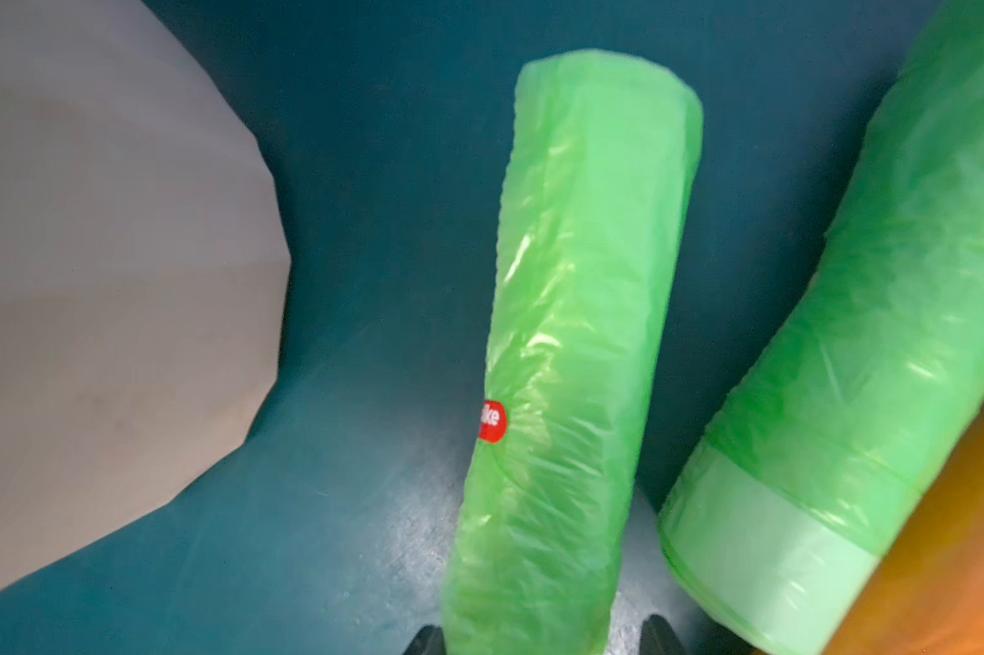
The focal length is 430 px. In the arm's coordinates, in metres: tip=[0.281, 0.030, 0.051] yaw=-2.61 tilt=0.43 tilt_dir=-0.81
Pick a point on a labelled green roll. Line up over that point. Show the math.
Labelled green roll: pixel (608, 123)
Spot straight below the gripper: (535, 628)
Offset right in the image ≈ 0.016 m
Offset up in the image ≈ 0.100 m
Image right, in the arm's axes = (cos(yaw), sin(yaw)) = (cos(-2.61), sin(-2.61)) = (-0.862, -0.507)
Image up, in the arm's axes = (-sin(yaw), cos(yaw)) = (0.507, -0.862)
Move = offset right × image right + offset up × image up = 0.016 × (-0.862, -0.507) + 0.100 × (0.507, -0.862) = (0.037, -0.094) m
Target = tip + move = (0.281, 0.030) + (0.037, -0.094) = (0.318, -0.064) m
Distance to move = √(0.037² + (-0.094)²) = 0.101 m
Lined up already (within 0.02 m)? 0.101 ≥ 0.02, so no
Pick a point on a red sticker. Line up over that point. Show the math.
Red sticker: pixel (494, 417)
Spot straight below the gripper: (535, 628)
Offset right in the image ≈ -0.009 m
Offset up in the image ≈ 0.044 m
Image right, in the arm's axes = (cos(yaw), sin(yaw)) = (cos(-2.61), sin(-2.61)) = (-0.862, -0.507)
Image up, in the arm's axes = (-sin(yaw), cos(yaw)) = (0.507, -0.862)
Move = offset right × image right + offset up × image up = -0.009 × (-0.862, -0.507) + 0.044 × (0.507, -0.862) = (0.030, -0.033) m
Target = tip + move = (0.281, 0.030) + (0.030, -0.033) = (0.311, -0.003) m
Distance to move = √(0.030² + (-0.033)²) = 0.045 m
Lined up already (within 0.02 m)? 0.045 ≥ 0.02, so no
